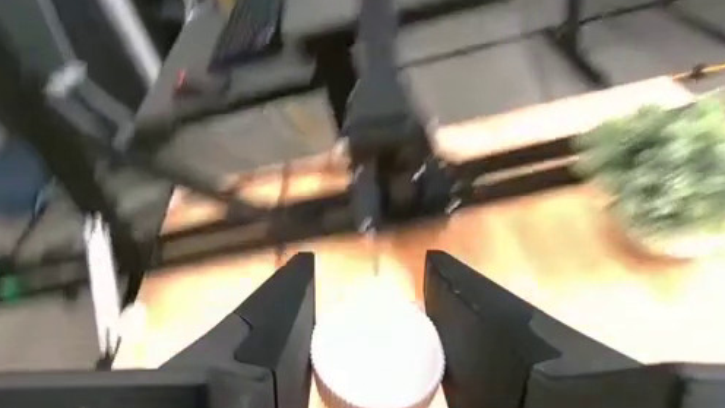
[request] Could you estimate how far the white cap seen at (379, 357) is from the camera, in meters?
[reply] 0.093 meters
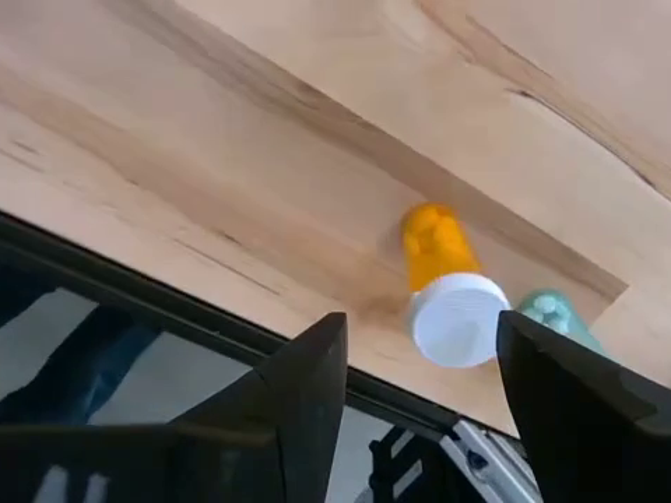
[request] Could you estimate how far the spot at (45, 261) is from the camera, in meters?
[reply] 0.177 meters
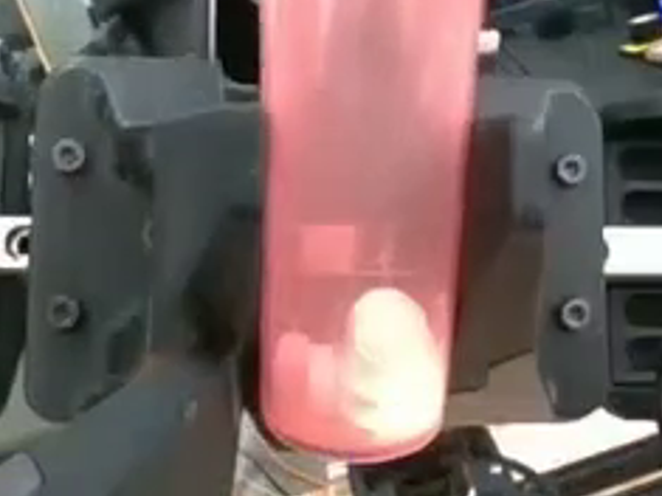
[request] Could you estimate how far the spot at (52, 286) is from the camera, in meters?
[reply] 0.137 meters
